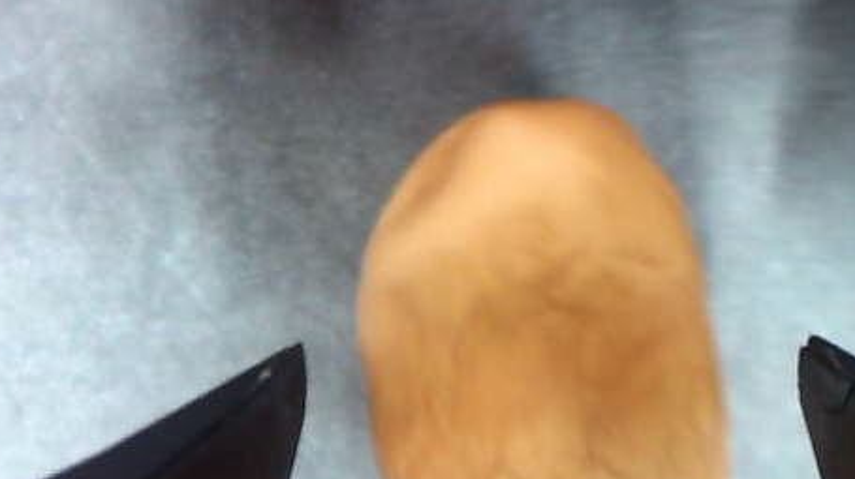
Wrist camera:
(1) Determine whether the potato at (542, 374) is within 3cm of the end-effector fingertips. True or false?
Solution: true
